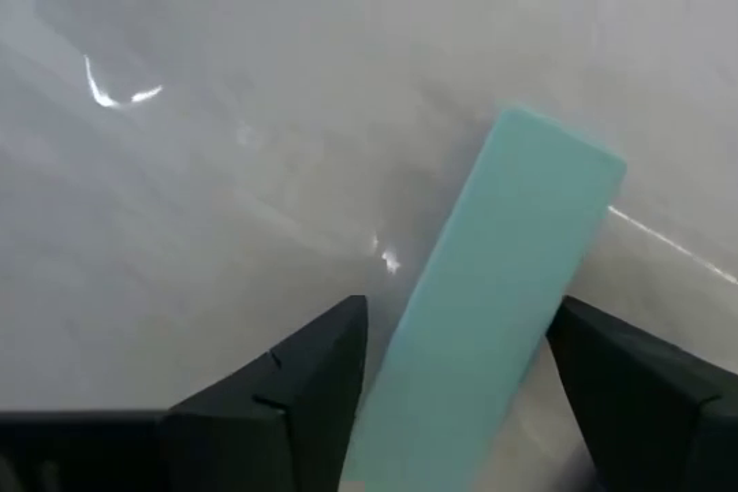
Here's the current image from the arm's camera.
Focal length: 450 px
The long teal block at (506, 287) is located two centimetres from the end effector's fingertips.
